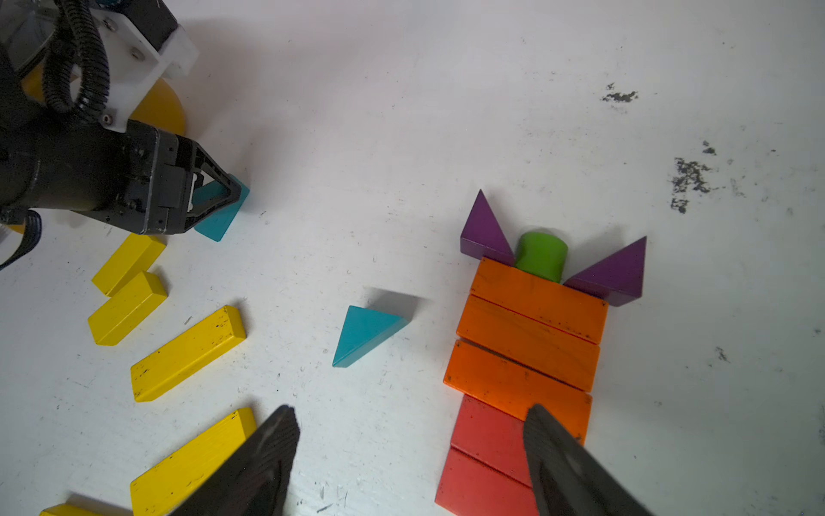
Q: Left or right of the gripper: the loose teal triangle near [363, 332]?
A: Left, I think.
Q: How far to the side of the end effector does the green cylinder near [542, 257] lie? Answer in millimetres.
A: 96 millimetres to the right to line up with the green cylinder near [542, 257].
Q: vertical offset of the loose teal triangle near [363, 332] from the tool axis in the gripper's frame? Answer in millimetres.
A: The up/down offset of the loose teal triangle near [363, 332] from the tool axis, in the end effector's frame, is 47 millimetres down.
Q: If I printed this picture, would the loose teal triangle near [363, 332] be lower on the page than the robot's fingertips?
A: No.
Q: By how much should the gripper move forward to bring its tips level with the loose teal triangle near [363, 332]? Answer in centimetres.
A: The loose teal triangle near [363, 332]: 9.5 centimetres.
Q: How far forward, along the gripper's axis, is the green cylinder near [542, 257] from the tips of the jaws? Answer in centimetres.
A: That'd be 13.0 centimetres.
